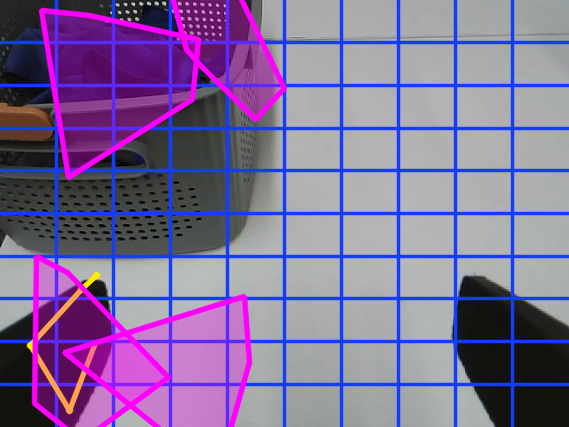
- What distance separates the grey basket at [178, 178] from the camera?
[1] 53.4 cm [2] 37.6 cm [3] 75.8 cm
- 2
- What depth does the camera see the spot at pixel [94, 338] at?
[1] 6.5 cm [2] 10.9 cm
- 2
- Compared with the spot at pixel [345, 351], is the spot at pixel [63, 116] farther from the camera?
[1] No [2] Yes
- 1
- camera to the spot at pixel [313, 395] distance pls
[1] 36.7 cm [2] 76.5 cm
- 1
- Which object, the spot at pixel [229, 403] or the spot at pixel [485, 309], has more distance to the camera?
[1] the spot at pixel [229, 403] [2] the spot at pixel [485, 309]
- 1
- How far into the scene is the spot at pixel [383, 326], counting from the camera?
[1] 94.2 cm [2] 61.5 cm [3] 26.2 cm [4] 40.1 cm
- 4
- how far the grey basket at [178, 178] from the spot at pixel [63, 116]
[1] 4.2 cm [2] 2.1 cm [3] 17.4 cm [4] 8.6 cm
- 4
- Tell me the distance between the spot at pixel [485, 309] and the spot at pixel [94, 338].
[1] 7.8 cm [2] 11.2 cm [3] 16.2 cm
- 1
